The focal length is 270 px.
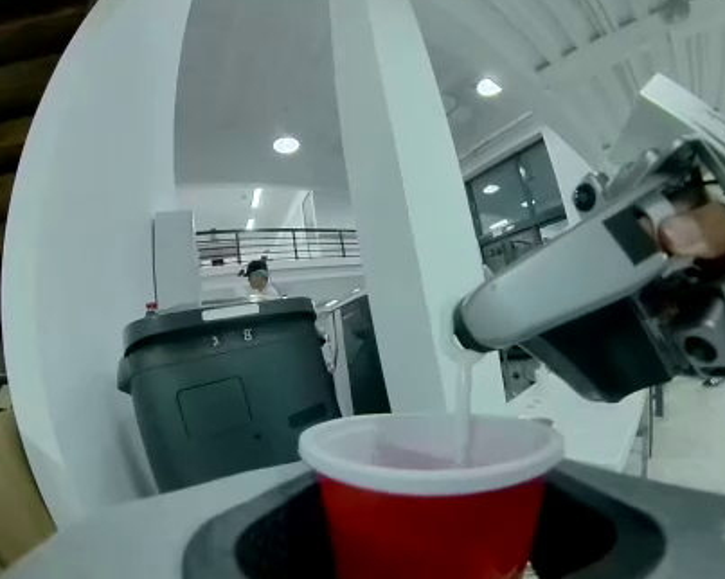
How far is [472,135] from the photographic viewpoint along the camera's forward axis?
14.342ft

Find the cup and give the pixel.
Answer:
(432, 549)

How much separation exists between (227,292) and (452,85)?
459.4cm

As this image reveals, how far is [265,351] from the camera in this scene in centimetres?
68.8

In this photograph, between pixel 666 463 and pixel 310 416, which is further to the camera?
pixel 666 463

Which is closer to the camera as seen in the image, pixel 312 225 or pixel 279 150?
pixel 279 150

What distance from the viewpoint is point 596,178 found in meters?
0.118

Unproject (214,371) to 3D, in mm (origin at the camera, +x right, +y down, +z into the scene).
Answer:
(-352, 180, 611)

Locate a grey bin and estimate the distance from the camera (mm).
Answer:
[225,398], 606 mm

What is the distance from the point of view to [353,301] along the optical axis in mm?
1063

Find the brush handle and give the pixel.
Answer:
[463, 405]

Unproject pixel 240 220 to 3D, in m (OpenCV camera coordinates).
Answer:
(-2.273, -1.292, 5.068)

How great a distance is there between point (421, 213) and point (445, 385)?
368mm

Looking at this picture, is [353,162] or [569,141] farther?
[569,141]

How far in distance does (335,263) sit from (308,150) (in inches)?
80.86

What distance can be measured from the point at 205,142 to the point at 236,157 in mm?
562

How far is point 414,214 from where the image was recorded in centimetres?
55.8

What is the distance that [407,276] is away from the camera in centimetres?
57.1

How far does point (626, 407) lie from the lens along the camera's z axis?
0.508 metres

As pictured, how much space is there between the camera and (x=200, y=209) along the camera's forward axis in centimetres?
477.8
